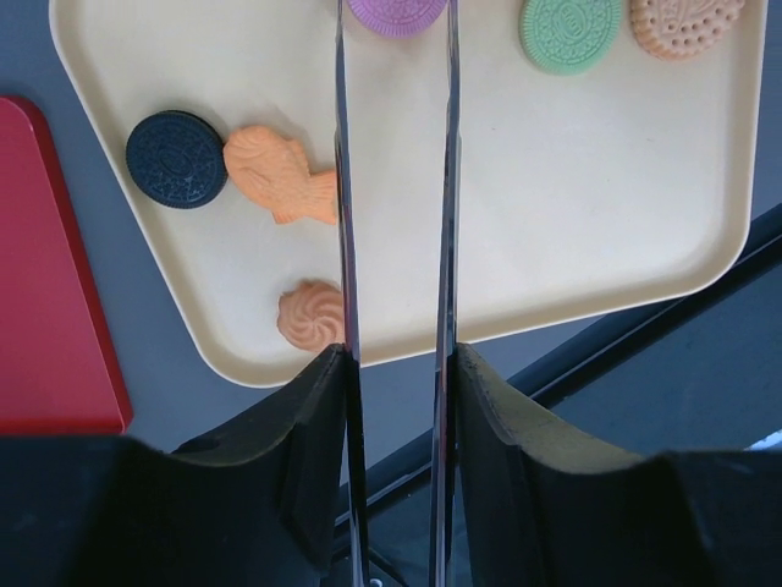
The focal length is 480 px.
(1) Imagine showing someone this image flipped left-to-right; which object would they see farther left, the fish-shaped orange cookie at (266, 165) or the small ridged orange cookie at (675, 29)?
(A) the fish-shaped orange cookie (B) the small ridged orange cookie
Solution: B
(2) Should a rope on the small ridged orange cookie at (675, 29) be pulled rightwards to centre it in the frame?
(A) no (B) yes
Solution: A
(3) Which side of the photo is the fish-shaped orange cookie at (266, 165) not on, right or left?
(A) left (B) right
Solution: B
